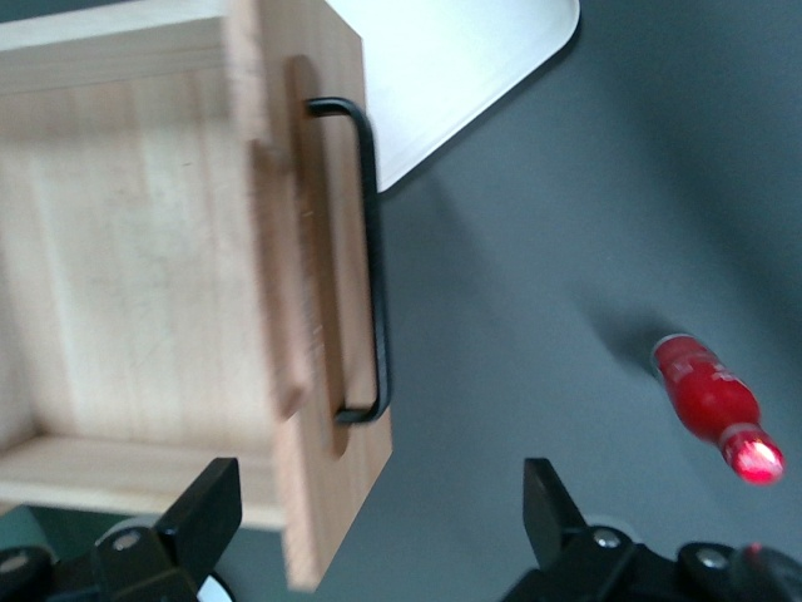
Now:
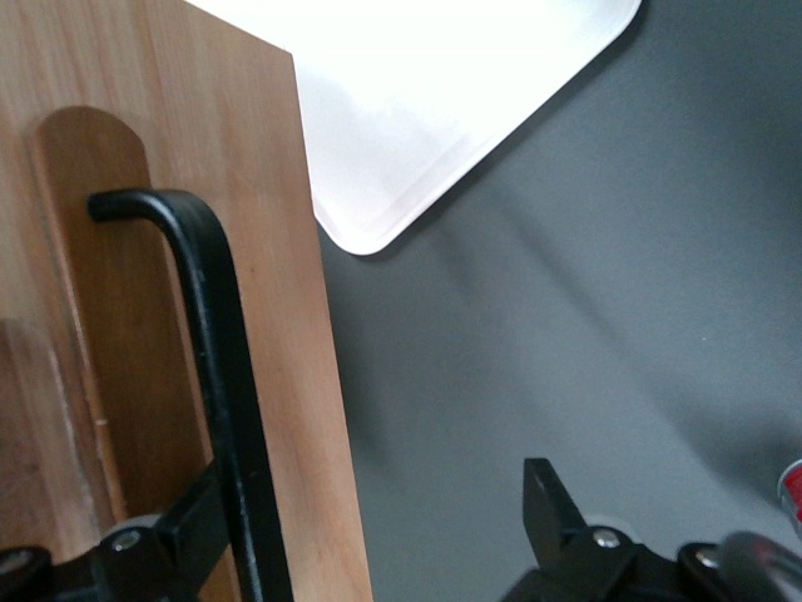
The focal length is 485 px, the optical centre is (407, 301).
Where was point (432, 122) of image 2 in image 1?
[429, 98]
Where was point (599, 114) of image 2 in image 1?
[546, 101]
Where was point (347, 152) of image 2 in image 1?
hidden
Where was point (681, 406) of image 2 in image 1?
[592, 306]
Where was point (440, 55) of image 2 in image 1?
[437, 50]
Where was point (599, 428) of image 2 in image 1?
[537, 324]
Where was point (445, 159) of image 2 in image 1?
[437, 126]
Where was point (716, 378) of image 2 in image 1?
[615, 285]
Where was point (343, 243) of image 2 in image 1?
hidden
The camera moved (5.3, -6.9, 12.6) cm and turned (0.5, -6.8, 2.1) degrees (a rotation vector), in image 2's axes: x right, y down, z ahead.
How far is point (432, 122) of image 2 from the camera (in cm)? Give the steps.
Same point in image 1: (429, 98)
Lens distortion: small
With the camera's turn undone = (429, 98) rotated by (-0.5, 6.8, -2.1) degrees = (480, 99)
Disparity in x = 480 - 432 = 48 px
Pixels from centre = 480 - 407 = 73 px
Depth = (focal length * move right - pixels from centre * move ahead) / disparity = (485 * 5.3 - 73 * 12.6) / 48 = (2570.5 - 919.8) / 48 = 1650.7 / 48 = 34.4 cm
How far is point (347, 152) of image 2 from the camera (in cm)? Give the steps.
Same point in image 1: hidden, so can't triangulate
Depth by eye ~ 37.3 cm
